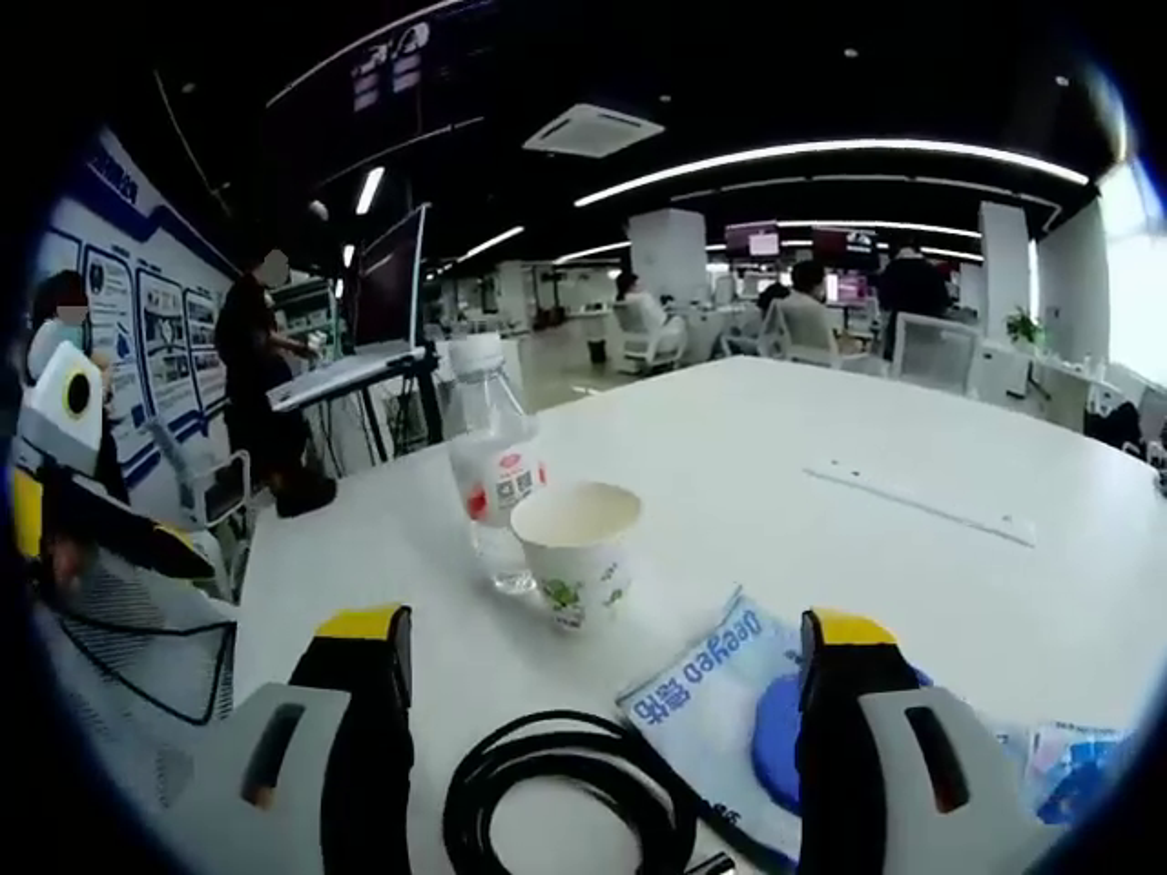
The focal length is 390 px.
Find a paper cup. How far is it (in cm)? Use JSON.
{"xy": [569, 527], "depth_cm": 20.0}
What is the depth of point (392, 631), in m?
0.080
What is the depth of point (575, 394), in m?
3.845
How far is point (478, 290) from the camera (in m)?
5.209
